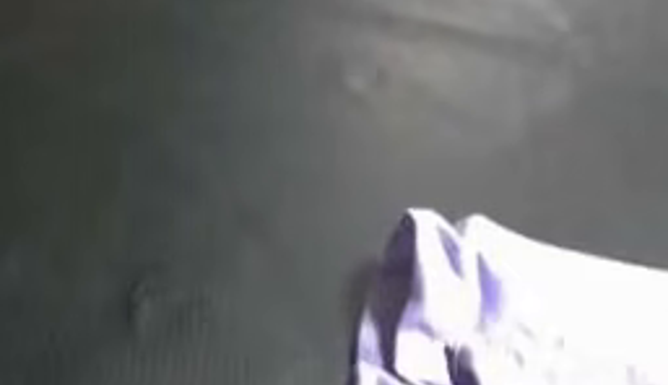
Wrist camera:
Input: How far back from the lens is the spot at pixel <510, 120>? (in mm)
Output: about 355 millimeters
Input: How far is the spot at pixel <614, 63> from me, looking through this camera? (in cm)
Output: about 40.5 centimeters
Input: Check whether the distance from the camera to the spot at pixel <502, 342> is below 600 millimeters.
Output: yes
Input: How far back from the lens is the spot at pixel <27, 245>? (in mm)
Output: about 260 millimeters
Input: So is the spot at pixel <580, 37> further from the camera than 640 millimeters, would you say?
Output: no
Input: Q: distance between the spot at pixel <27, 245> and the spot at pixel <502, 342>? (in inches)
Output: about 5.8 inches
